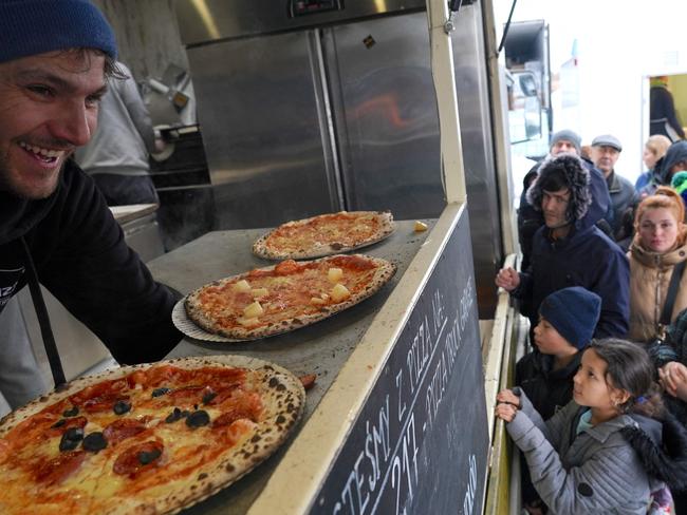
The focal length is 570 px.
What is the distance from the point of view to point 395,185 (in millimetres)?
4145

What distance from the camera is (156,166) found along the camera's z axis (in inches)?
216

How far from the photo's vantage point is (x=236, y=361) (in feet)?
3.90

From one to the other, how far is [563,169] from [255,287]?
2052 mm

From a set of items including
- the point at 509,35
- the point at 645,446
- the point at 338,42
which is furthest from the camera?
the point at 509,35

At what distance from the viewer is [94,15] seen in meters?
1.13

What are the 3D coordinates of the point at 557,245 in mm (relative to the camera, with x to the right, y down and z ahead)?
(1174, -67, 3133)

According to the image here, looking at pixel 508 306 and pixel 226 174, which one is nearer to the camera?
pixel 508 306

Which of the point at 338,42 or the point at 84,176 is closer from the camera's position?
the point at 84,176

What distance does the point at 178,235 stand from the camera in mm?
5574

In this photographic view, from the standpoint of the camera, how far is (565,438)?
8.02ft

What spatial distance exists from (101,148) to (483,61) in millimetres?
2807

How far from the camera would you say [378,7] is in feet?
12.5

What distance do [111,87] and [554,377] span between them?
11.4 feet

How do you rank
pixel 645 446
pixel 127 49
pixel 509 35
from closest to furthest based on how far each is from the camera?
pixel 645 446, pixel 127 49, pixel 509 35

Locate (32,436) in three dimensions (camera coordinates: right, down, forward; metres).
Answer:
(-0.55, 0.32, 1.01)

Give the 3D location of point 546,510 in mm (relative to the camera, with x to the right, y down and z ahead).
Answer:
(927, 1153, 2602)

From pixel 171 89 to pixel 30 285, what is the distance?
198 inches

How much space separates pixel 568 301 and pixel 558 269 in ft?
1.59

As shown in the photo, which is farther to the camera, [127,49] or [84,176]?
[127,49]

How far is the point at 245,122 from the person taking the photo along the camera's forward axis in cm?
441

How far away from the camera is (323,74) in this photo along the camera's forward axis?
161 inches

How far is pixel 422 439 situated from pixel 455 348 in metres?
0.48
